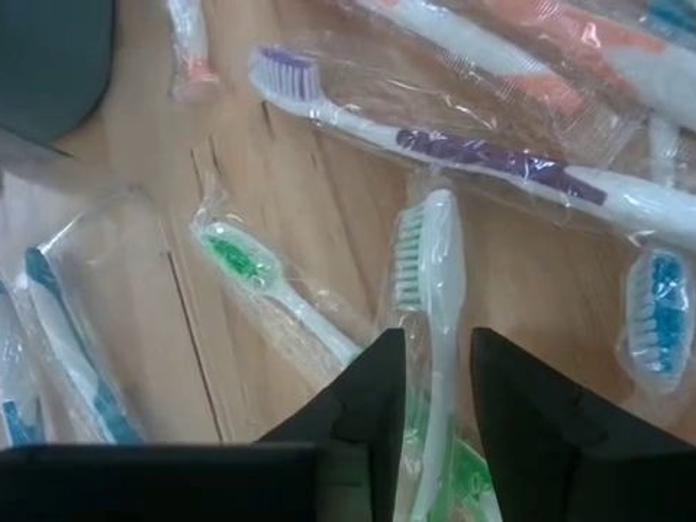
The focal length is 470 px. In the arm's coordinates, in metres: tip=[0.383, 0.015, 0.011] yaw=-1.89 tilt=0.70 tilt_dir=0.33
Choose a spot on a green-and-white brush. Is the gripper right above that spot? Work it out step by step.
Green-and-white brush: pixel (428, 311)
Spot straight below the gripper: (462, 348)
Offset right in the picture: about -0.009 m
Offset up in the picture: about 0.010 m
Picture right, in the arm's axes = (cos(yaw), sin(yaw)) = (cos(-1.89), sin(-1.89)) = (-0.314, -0.949)
Picture up, in the arm's axes = (-sin(yaw), cos(yaw)) = (0.949, -0.314)
Move = offset right * picture right + offset up * picture up = -0.009 * (-0.314, -0.949) + 0.010 * (0.949, -0.314) = (0.012, 0.005) m
Goal = tip + move = (0.383, 0.015) + (0.012, 0.005) = (0.395, 0.020) m
Length of the move = sqrt(0.012^2 + 0.005^2) = 0.013 m
Lined up (within 0.02 m)? 0.013 < 0.02, so yes
